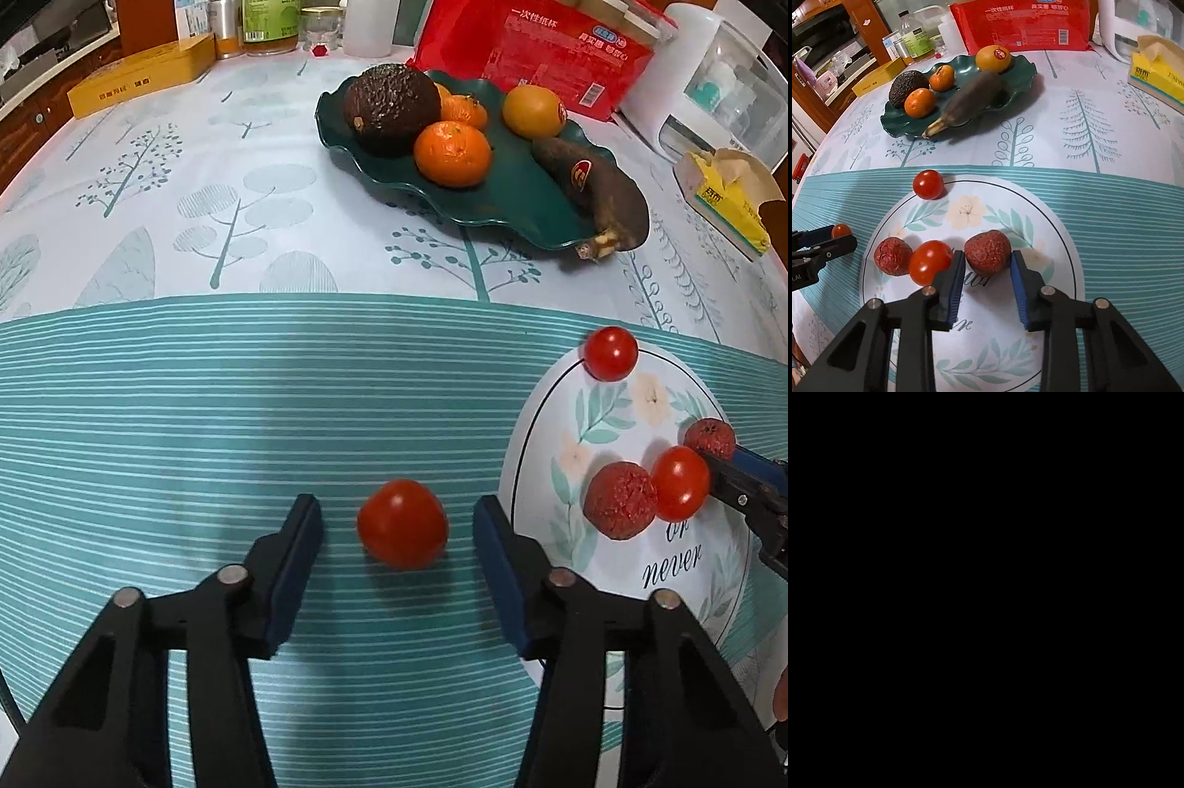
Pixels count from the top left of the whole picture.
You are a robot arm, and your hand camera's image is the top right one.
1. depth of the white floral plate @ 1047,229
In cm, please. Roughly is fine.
Its depth is about 13 cm.
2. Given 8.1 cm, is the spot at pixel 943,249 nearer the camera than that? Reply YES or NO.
NO.
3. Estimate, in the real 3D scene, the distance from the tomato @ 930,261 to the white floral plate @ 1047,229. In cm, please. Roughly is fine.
Around 9 cm, point to point.
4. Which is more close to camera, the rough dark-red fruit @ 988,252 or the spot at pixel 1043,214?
The rough dark-red fruit @ 988,252 is closest.
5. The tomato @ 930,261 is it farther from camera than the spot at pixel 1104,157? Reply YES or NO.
NO.
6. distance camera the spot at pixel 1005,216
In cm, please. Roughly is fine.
Somewhere near 14 cm.
